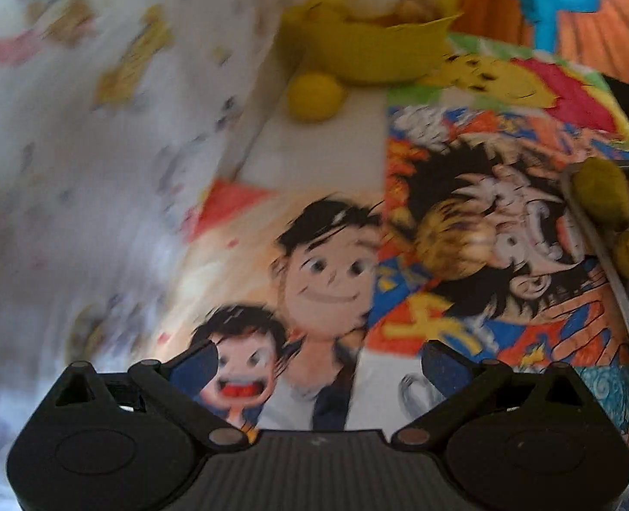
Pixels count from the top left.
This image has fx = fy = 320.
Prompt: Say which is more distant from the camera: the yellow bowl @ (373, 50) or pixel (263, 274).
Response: The yellow bowl @ (373, 50)

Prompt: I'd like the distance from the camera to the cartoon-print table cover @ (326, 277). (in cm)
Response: About 23.3 cm

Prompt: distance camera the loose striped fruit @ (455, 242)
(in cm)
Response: About 17.7 cm

